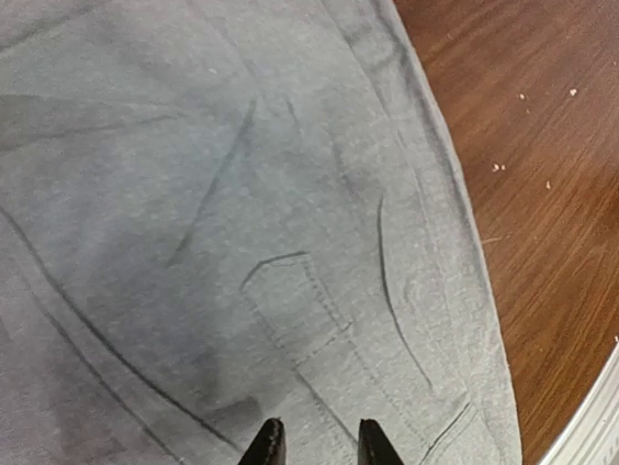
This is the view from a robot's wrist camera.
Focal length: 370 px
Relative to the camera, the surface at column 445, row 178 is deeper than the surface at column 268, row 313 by 22 mm.
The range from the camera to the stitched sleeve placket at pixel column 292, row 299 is 122 mm.
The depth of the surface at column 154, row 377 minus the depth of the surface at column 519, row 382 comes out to -58 mm.
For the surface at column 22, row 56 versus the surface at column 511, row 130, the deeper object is the surface at column 511, row 130.
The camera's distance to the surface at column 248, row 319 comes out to 118 mm.
